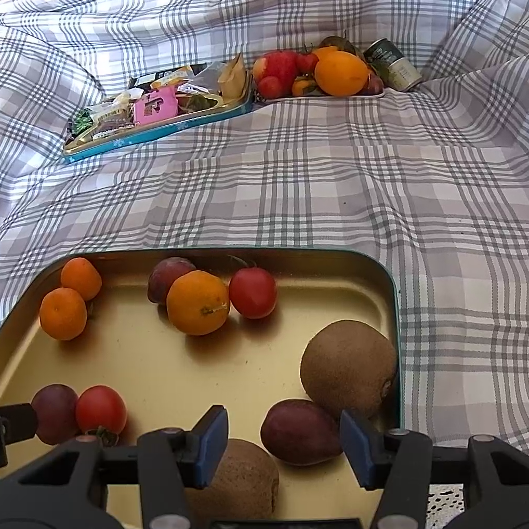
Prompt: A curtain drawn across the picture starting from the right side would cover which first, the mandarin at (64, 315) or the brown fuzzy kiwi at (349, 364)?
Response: the brown fuzzy kiwi

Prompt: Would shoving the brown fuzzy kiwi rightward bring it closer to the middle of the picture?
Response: no

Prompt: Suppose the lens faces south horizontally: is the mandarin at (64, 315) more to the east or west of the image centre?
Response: east

